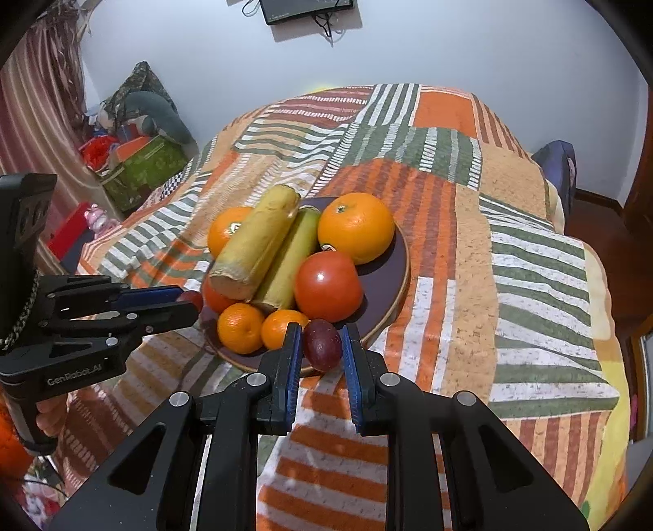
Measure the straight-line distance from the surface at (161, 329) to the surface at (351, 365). It's about 0.116 meters.
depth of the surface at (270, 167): It's 0.366 meters away.
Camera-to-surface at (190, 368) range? Around 0.181 meters.
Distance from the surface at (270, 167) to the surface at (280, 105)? Best guess: 0.206 meters.
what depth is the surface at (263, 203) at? Around 0.192 meters.
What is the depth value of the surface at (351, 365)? I'd estimate 0.088 meters.
